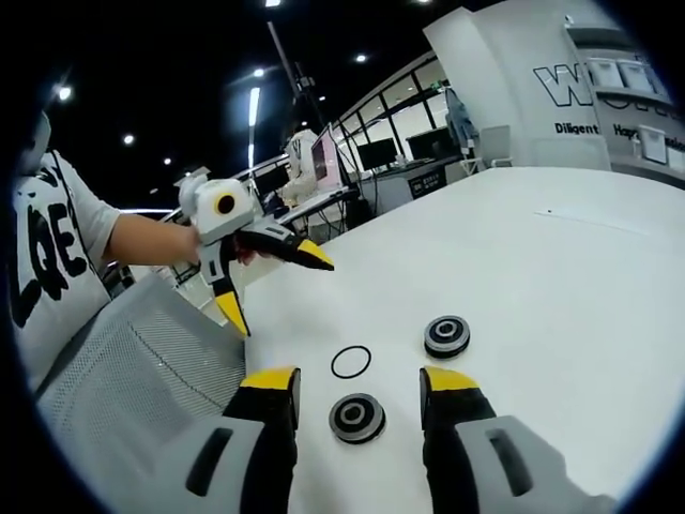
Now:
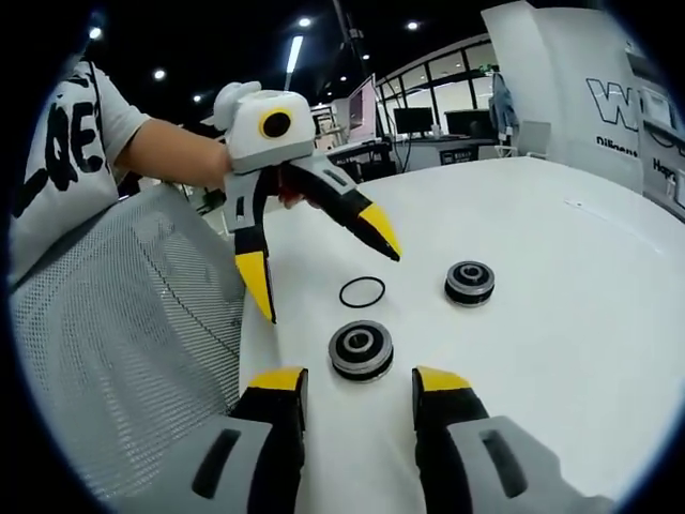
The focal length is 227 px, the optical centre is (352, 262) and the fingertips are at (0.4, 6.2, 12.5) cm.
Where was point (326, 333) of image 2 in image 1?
[325, 405]
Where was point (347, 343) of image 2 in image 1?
[343, 416]
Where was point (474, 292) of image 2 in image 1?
[451, 348]
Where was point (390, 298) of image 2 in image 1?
[376, 363]
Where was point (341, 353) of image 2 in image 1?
[340, 425]
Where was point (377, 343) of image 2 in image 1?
[368, 413]
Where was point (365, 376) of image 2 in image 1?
[363, 440]
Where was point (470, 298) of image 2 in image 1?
[448, 353]
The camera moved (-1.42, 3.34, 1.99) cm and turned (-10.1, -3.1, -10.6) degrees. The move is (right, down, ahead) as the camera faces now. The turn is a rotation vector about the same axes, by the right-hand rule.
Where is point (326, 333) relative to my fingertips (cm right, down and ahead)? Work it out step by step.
Same point in image 1: (325, 405)
Lens distortion: too large to triangulate
Estimated depth ≈ 17.5 cm
Right of the camera ≈ -2.1 cm
Down from the camera ≈ 5.7 cm
From the fingertips = (right, down, depth) − fingertips = (-2.1, 5.7, 17.5) − (0.4, 6.2, 12.5) = (-2.5, -0.5, 5.0) cm
Between the fingers? no
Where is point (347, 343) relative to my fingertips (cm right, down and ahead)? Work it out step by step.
Same point in image 1: (343, 416)
Lens distortion: too large to triangulate
Estimated depth ≈ 13.8 cm
Right of the camera ≈ -0.3 cm
Down from the camera ≈ 5.2 cm
From the fingertips = (right, down, depth) − fingertips = (-0.3, 5.2, 13.8) − (0.4, 6.2, 12.5) = (-0.7, -1.0, 1.3) cm
Between the fingers? maybe
